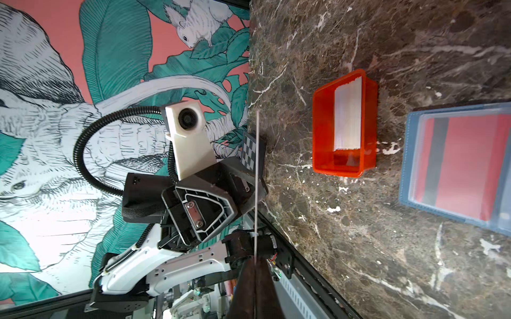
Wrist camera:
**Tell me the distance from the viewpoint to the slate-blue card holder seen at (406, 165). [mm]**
The slate-blue card holder seen at (406, 165) sits about 215 millimetres away.

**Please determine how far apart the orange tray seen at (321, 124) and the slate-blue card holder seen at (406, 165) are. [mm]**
Straight line: 136 millimetres.

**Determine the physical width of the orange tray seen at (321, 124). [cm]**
9.4 centimetres or so.

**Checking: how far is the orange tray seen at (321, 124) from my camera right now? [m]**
About 0.313 metres.

